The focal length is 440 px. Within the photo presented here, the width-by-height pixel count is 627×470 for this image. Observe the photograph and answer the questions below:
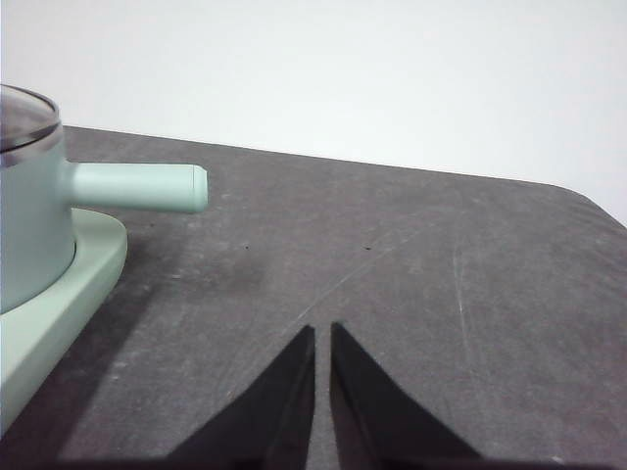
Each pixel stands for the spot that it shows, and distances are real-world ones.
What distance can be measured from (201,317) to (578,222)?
52.8 centimetres

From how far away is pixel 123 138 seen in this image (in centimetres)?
69.5

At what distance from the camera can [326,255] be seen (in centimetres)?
45.1

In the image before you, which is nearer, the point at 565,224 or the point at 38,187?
the point at 38,187

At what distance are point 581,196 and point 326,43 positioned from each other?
47.4cm

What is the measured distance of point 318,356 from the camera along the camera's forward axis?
320mm

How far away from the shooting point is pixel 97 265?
290mm

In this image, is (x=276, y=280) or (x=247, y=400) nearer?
(x=247, y=400)

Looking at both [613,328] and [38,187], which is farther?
[613,328]

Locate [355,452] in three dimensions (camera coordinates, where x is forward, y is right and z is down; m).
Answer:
(0.087, 0.007, 0.043)

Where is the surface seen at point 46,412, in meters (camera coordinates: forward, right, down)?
(0.253, -0.157, 0.102)

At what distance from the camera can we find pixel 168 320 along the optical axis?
0.333m

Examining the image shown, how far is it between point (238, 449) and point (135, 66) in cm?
72.2

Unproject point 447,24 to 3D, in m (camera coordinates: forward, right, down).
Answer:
(0.627, 0.178, -0.295)

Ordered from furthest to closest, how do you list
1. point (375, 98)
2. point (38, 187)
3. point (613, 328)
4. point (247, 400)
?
point (375, 98), point (613, 328), point (38, 187), point (247, 400)

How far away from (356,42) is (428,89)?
129 millimetres

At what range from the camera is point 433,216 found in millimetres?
569

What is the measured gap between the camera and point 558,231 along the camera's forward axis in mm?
575

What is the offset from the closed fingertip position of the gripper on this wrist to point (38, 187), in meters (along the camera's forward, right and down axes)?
(0.116, -0.153, -0.055)

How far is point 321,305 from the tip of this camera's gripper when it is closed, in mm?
254

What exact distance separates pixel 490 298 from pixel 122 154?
520mm

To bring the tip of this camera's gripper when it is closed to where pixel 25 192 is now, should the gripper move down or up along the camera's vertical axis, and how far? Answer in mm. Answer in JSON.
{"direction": "up", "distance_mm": 51}

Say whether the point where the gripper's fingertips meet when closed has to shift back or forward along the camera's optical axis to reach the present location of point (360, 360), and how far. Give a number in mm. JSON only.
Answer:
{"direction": "back", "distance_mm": 25}

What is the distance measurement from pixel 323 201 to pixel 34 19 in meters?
0.511

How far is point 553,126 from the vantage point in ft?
2.244

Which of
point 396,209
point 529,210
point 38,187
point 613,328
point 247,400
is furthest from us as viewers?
point 529,210

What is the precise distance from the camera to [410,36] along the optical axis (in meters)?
0.637
